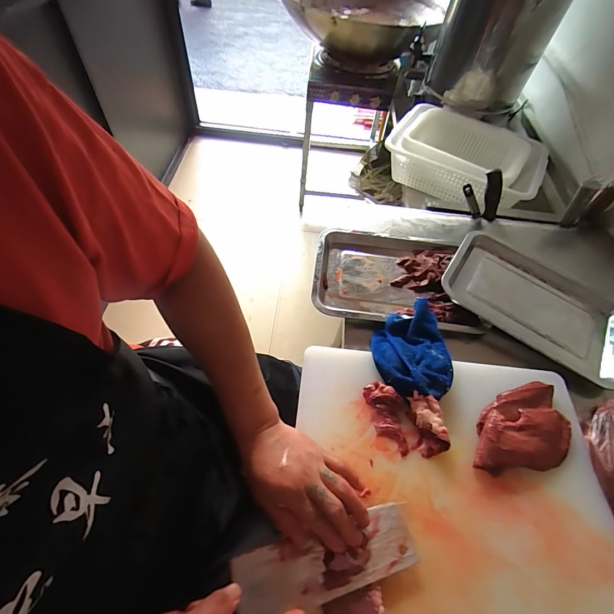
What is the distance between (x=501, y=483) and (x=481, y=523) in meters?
0.058

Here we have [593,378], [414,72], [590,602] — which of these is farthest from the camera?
[414,72]

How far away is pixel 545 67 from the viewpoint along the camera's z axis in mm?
967

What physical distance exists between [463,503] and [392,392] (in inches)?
6.00

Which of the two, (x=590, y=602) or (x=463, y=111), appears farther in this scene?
(x=463, y=111)

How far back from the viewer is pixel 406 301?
59.6 cm

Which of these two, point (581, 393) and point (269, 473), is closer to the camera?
point (269, 473)

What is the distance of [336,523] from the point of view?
1.173ft

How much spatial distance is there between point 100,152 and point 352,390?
1.315ft

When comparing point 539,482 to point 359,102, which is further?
point 359,102

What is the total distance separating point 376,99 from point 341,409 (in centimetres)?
130.6

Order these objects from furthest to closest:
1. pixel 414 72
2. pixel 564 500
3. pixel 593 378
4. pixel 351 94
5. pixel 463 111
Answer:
pixel 351 94
pixel 414 72
pixel 463 111
pixel 593 378
pixel 564 500

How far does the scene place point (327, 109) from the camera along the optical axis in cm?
230.0

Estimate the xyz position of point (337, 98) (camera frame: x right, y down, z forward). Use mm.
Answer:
(124, -838, 1355)

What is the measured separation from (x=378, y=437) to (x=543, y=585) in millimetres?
224

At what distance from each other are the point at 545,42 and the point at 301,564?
128.2cm

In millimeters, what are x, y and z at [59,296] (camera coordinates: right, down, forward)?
(-152, -6, 207)

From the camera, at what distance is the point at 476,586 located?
0.364m

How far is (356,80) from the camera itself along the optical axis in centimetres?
143.8

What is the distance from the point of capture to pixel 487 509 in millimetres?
409

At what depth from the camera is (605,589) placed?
372 mm

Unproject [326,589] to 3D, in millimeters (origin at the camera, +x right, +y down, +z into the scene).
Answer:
(20, 293, 349)

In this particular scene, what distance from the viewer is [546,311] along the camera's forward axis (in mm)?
595
